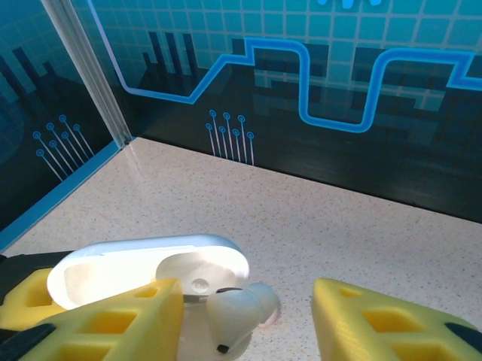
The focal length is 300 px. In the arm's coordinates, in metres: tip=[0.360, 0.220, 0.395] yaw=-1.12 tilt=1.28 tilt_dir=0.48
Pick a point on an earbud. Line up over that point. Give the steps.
Earbud: pixel (237, 307)
Spot straight below the gripper: (246, 295)
Offset right in the picture: about -0.003 m
Offset up in the picture: about -0.004 m
Picture right, in the arm's axes = (cos(yaw), sin(yaw)) = (cos(-1.12), sin(-1.12)) = (0.436, -0.900)
Picture up, in the arm's axes = (-sin(yaw), cos(yaw)) = (0.900, 0.436)
Move = offset right * picture right + offset up * picture up = -0.003 * (0.436, -0.900) + (-0.004) * (0.900, 0.436) = (-0.005, 0.001) m
Goal = tip + move = (0.360, 0.220) + (-0.005, 0.001) = (0.355, 0.221) m
Length of the move = sqrt((-0.005)^2 + 0.001^2) = 0.005 m
Lined up to begin with (within 0.02 m)? 0.005 < 0.02, so yes
